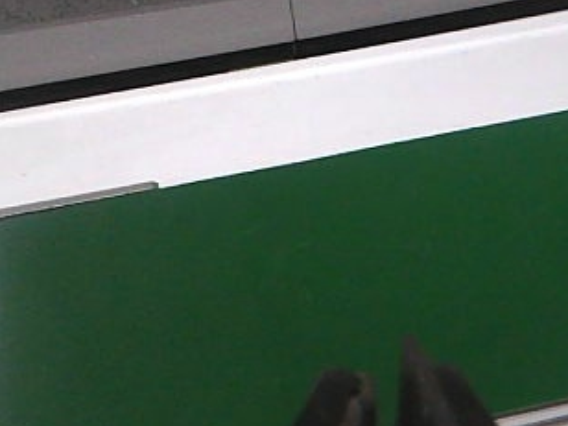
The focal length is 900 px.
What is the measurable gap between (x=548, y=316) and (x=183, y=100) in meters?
0.303

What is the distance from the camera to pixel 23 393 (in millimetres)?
349

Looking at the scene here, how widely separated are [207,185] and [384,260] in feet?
0.306

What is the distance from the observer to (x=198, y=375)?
0.344 m

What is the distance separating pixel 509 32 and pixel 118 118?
254 millimetres

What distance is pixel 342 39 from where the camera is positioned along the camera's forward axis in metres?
0.588

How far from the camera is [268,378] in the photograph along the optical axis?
1.111 ft

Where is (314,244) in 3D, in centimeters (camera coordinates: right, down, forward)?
(1.3, 1.3, 38.1)

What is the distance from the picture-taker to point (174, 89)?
579 millimetres

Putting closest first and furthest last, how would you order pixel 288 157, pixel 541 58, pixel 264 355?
pixel 264 355 → pixel 288 157 → pixel 541 58

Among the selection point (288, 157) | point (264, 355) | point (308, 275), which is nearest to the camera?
point (264, 355)

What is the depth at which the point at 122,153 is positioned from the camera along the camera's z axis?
54.2 centimetres

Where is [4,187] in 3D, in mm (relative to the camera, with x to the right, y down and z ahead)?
(-156, -14, 533)

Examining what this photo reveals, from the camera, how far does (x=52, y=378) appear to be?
35.2cm

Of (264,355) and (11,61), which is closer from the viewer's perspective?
(264,355)

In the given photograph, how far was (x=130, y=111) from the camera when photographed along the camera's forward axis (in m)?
0.569

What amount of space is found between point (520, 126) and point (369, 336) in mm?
136

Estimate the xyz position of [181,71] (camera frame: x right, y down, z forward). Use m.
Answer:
(-0.064, -0.090, 0.588)

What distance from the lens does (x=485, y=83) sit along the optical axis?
546mm

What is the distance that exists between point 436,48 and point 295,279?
0.263 m

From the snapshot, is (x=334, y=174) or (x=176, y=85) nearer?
(x=334, y=174)

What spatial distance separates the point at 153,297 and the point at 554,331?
159mm

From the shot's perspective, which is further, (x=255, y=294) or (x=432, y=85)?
(x=432, y=85)
